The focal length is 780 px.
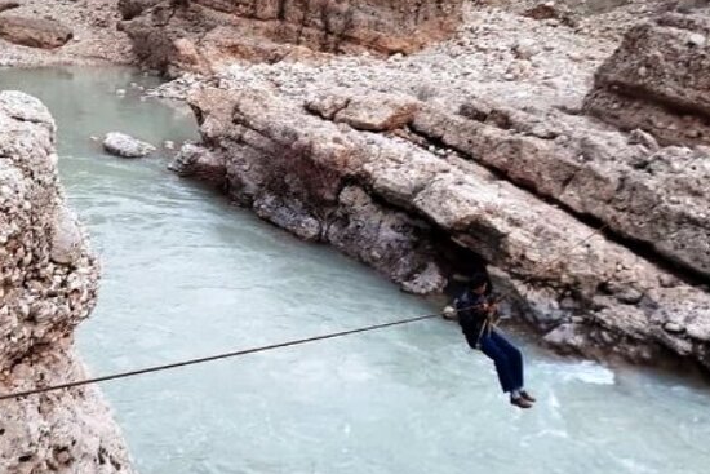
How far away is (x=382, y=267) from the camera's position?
478 inches

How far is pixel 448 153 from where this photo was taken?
13.4m

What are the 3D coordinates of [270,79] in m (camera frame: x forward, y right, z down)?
(22.18, -2.40, -4.47)

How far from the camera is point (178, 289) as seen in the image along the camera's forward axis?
10.8 m

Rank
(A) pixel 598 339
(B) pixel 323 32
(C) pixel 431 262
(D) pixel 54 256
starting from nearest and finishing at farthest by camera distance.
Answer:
(D) pixel 54 256 → (A) pixel 598 339 → (C) pixel 431 262 → (B) pixel 323 32

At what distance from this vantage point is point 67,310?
147 inches

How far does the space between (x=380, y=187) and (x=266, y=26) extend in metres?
15.5

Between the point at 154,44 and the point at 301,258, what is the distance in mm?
16738

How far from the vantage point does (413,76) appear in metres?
20.6

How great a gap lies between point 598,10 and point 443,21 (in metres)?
5.11

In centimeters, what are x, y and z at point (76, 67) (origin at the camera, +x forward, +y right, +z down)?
(2579, -917, -558)

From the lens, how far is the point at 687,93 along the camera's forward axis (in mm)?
12332

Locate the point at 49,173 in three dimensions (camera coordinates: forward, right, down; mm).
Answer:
(3691, -1439, -298)

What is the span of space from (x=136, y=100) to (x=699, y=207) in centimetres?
1638

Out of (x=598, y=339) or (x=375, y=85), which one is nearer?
(x=598, y=339)

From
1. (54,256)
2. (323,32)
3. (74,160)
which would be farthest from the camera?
(323,32)

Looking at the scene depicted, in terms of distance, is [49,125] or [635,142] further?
[635,142]

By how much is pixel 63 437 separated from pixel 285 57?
893 inches

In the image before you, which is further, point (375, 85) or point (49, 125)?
point (375, 85)

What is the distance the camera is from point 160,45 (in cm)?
2630

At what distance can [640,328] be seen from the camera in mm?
9972

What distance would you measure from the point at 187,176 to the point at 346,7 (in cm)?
1262

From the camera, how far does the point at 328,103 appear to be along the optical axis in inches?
578
